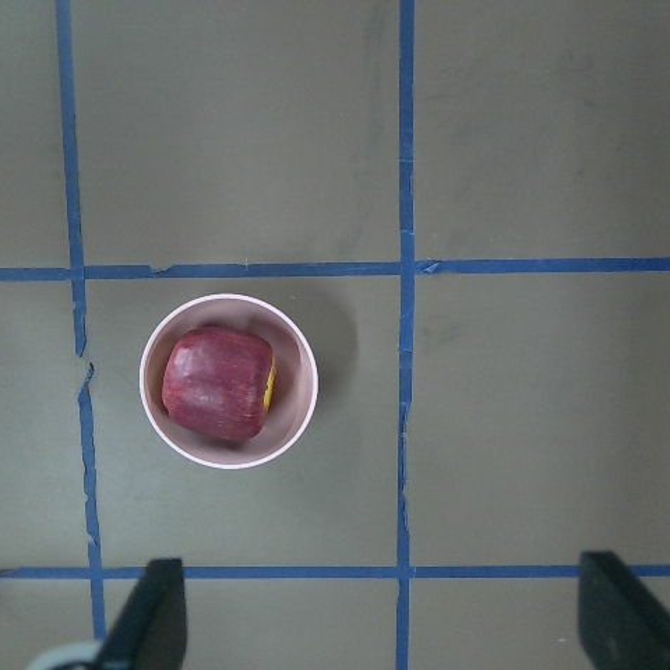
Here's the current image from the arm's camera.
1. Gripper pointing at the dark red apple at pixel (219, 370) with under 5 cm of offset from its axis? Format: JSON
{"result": false}
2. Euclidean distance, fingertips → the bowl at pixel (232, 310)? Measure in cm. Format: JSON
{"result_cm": 31.8}
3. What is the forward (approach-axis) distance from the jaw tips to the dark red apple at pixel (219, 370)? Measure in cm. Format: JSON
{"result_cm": 26.6}
